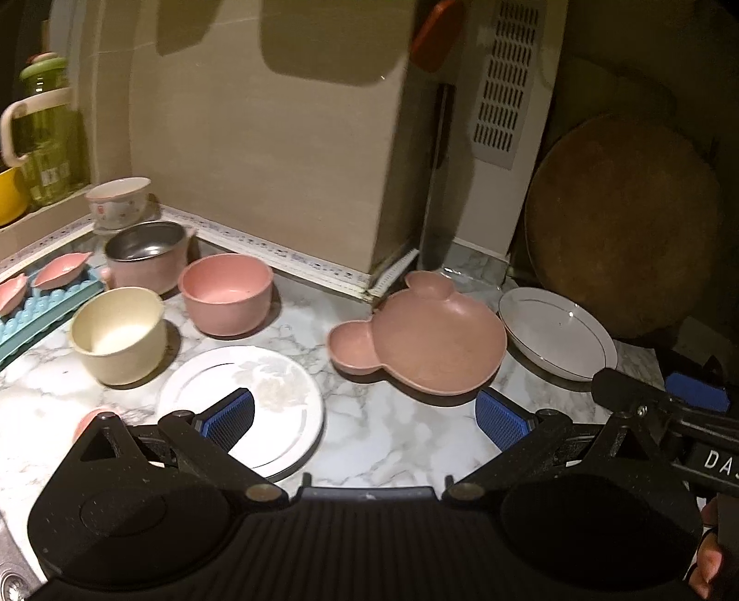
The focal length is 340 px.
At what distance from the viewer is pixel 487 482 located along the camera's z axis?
0.062m

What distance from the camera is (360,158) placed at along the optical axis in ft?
1.054

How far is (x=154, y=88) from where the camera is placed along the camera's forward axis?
0.379 m

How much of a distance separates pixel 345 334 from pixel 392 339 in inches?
2.41

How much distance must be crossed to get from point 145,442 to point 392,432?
25.8 cm

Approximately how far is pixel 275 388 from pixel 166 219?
365mm

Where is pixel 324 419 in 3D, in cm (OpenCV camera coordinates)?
(-3.8, 10.5, 31.0)

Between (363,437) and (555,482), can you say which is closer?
(555,482)

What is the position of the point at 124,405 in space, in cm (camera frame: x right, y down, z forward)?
(-23.7, 9.8, 27.1)

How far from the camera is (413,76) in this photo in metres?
0.281

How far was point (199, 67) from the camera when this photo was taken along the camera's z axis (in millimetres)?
334

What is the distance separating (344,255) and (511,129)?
32.8 centimetres

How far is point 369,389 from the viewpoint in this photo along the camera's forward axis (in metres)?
0.348

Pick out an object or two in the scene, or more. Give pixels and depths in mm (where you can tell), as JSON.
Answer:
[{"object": "floral white bowl", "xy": [120, 198], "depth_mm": 387}, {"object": "flat white plate", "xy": [273, 393], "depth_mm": 321}, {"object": "steel-lined pink bowl", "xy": [145, 258]}, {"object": "cream bowl", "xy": [120, 333], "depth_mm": 339}, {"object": "teal tray", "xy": [41, 309]}, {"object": "pink bear-shaped plate", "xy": [429, 347], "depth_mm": 410}]

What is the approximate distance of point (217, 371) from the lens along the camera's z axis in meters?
0.330

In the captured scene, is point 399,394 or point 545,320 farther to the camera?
point 545,320

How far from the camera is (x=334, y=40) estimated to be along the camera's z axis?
0.264 meters

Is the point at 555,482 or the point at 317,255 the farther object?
the point at 317,255
